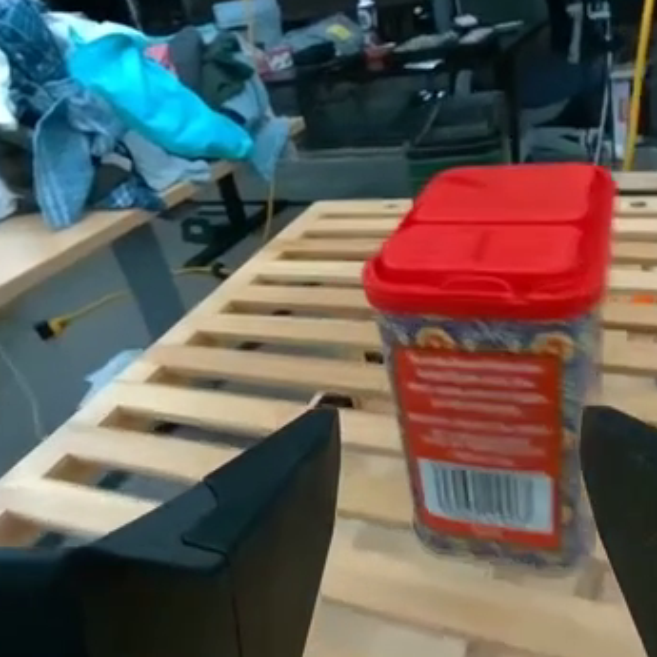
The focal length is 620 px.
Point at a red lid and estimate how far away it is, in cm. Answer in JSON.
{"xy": [532, 193], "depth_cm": 14.8}
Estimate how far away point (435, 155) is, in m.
0.212
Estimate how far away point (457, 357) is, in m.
0.133
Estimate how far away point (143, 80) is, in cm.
114.1
